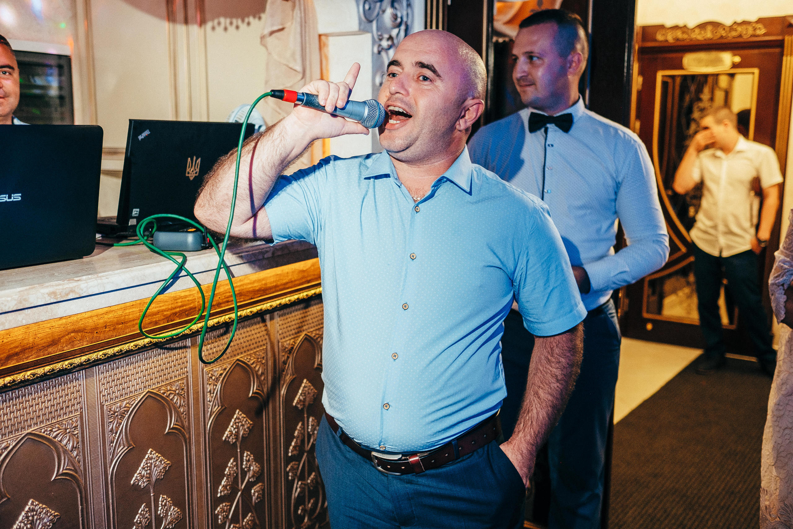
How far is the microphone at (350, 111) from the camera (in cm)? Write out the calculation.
Edge pixels: (270, 96), (384, 109)
Physical span across the view: about 19.6 cm
Apparent span = sqrt((384 - 270)^2 + (109 - 96)^2) = 115 px
Focal length: about 770 px
Depth = focal length * physical span / apparent span = 770 * 19.6 / 115 = 131.2 cm
